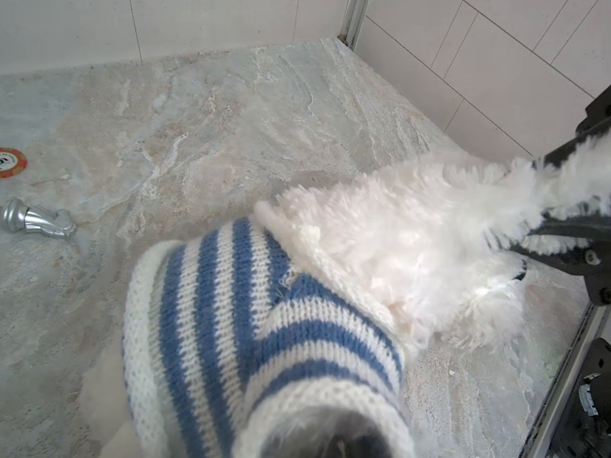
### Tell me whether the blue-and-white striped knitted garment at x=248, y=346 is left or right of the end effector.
left

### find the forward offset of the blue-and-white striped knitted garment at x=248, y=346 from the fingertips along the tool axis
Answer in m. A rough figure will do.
0.03

